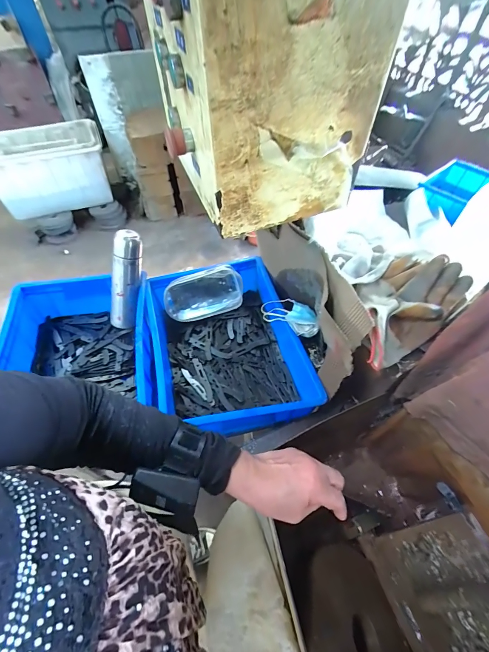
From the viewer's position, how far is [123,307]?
2.356 ft

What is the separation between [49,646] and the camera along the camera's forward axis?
0.465ft

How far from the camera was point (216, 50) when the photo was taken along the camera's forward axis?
0.25 m

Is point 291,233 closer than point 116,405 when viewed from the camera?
No

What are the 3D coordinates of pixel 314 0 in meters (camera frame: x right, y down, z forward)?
(0.059, -0.272, 0.247)

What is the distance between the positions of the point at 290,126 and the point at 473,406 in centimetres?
36.4

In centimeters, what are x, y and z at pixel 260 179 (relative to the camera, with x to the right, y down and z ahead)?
(1.9, -17.5, 35.4)

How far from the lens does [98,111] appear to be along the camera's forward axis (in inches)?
73.32

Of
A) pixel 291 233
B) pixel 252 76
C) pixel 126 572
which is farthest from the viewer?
pixel 291 233

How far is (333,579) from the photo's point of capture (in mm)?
396

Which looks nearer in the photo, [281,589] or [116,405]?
[116,405]

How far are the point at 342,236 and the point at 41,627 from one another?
2.072 feet

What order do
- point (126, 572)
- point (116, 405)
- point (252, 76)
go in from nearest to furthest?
point (126, 572) < point (252, 76) < point (116, 405)

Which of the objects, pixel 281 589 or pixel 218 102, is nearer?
pixel 218 102

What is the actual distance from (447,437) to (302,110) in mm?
401

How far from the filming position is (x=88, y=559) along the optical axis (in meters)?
0.17

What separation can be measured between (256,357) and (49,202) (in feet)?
6.23

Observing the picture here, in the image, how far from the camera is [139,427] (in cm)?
32.4

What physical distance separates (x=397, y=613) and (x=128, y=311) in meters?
0.72

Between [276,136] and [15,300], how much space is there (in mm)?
659

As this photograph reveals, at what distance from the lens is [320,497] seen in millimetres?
333

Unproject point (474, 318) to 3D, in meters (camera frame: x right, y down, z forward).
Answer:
(0.282, -0.009, 0.364)

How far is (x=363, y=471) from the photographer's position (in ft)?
1.87
